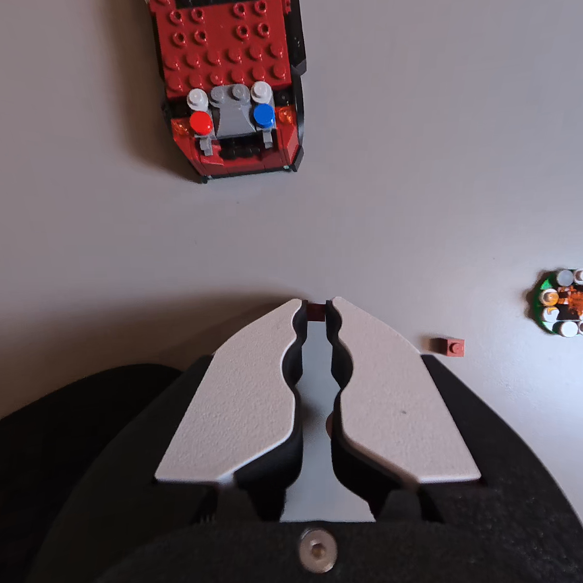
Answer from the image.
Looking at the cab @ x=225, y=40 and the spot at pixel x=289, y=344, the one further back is the cab @ x=225, y=40.
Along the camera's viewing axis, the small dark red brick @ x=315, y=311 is 0.15 m out.
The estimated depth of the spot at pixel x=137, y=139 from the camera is 0.17 m.
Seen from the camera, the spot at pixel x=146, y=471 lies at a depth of 0.06 m.
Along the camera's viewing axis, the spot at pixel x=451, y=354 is 0.14 m out.
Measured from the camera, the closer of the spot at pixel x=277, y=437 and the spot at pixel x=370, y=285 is the spot at pixel x=277, y=437.
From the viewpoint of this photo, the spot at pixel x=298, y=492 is 0.15 m away.
